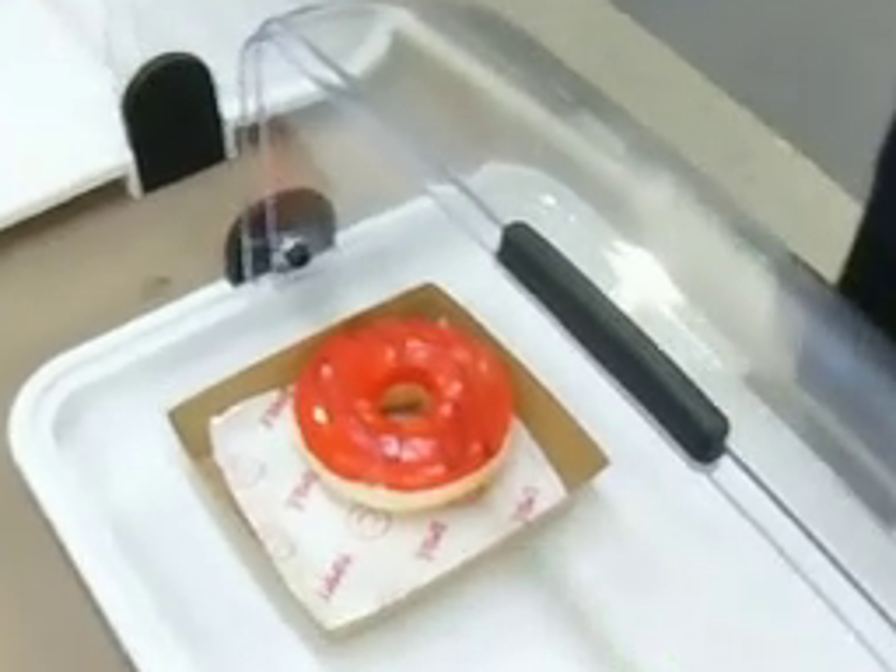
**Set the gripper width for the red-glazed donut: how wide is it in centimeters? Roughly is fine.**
9 centimeters.

